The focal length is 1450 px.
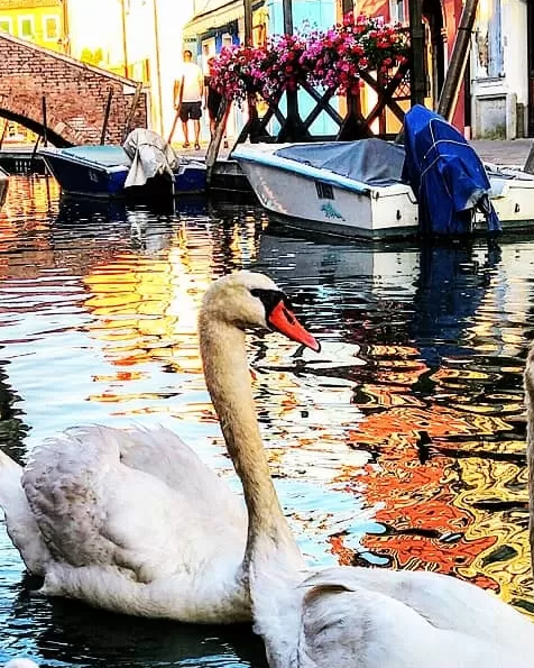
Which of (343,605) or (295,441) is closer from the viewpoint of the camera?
(343,605)

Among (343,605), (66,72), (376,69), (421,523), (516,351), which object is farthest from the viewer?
(66,72)

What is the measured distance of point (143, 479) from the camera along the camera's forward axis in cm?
447

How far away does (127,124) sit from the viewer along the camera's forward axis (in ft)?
120

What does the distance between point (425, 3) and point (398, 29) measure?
7.03 meters

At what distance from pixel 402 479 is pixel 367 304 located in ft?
16.1

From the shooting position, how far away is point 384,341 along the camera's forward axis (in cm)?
904

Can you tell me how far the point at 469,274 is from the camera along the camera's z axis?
39.2 feet

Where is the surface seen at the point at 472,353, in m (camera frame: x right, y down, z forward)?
(1.20, 0.11, 8.50)

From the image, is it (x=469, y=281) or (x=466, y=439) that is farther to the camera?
(x=469, y=281)

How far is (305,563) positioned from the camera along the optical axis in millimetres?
4535

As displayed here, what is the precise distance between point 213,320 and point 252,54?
17119mm

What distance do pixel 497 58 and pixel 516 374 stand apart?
1724 cm

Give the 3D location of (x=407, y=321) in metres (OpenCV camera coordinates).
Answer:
(0.95, -0.09, 9.79)

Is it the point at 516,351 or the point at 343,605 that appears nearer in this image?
the point at 343,605

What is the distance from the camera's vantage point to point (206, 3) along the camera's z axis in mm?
44592

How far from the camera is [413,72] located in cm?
1681

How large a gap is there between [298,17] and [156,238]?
55.2 feet

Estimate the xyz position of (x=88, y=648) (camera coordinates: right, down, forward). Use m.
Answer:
(-0.52, 0.90, 4.25)

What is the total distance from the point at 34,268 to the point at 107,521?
1146 cm

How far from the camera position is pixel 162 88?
178 ft

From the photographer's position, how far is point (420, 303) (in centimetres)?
1056

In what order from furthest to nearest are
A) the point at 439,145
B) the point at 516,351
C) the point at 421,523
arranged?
the point at 439,145 → the point at 516,351 → the point at 421,523
